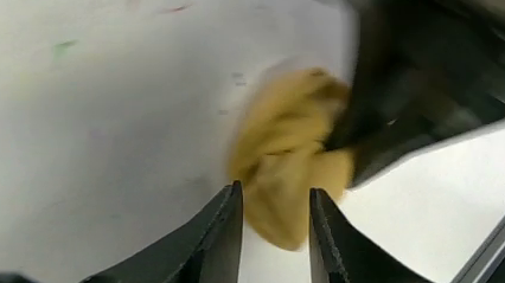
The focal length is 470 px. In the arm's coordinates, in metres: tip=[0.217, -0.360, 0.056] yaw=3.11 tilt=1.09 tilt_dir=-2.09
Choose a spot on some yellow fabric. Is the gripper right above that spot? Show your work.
Yellow fabric: at (280, 161)
Going straight down, the gripper lands at: (199, 186)
Gap right in the picture ≈ 0.026 m
Gap up in the picture ≈ 0.010 m
Picture right, in the arm's axes = (cos(yaw), sin(yaw)) = (cos(3.11), sin(3.11)) = (-1.000, 0.032)
Picture up, in the arm's axes = (-sin(yaw), cos(yaw)) = (-0.032, -1.000)
Move = gap right · picture right + gap up · picture up = 0.026 · (-1.000, 0.032) + 0.010 · (-0.032, -1.000) = (-0.026, -0.009) m
Goal = tip + move = (0.217, -0.360) + (-0.026, -0.009) = (0.191, -0.369) m
Distance to move = √((-0.026)² + (-0.009)²) = 0.028 m
Lined up (within 0.02 m)? 0.028 ≥ 0.02, so no
